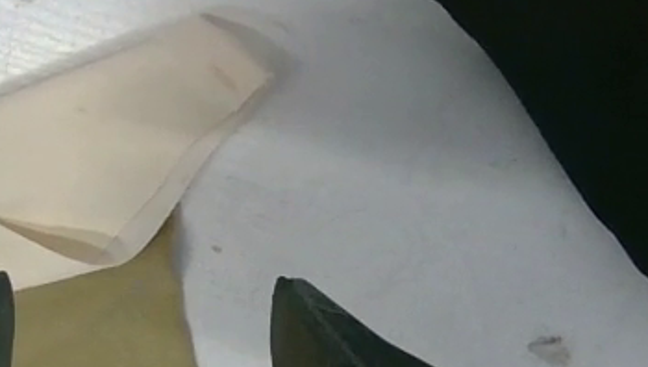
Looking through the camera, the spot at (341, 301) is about 0.22m away.
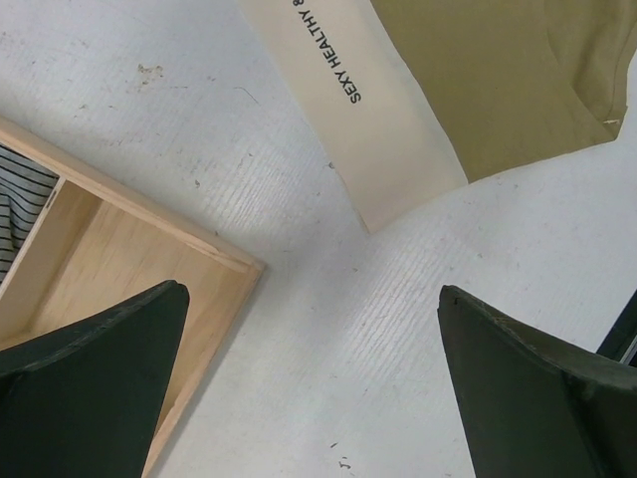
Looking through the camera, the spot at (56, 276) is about 0.27m away.
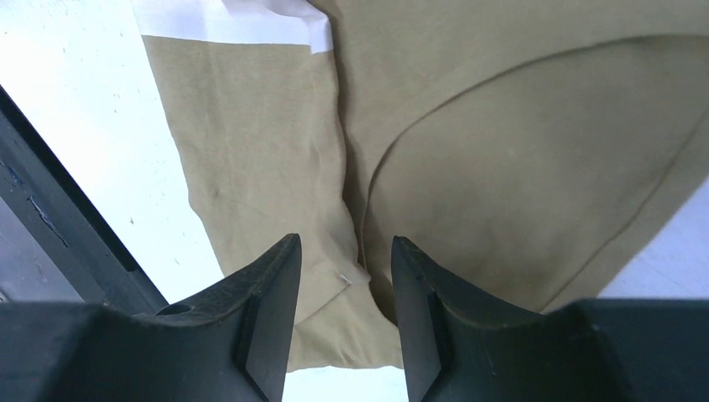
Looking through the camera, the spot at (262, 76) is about 0.16m away.
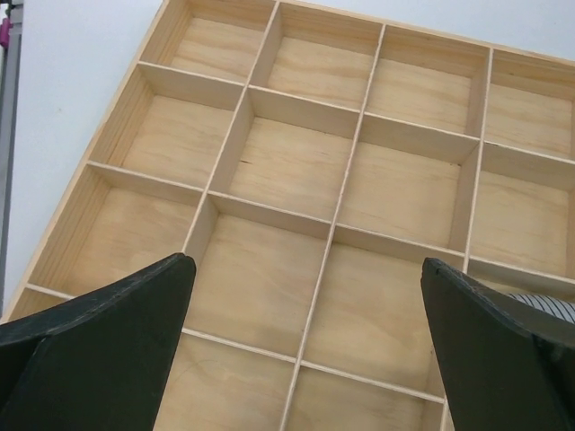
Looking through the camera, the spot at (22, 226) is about 0.38m away.
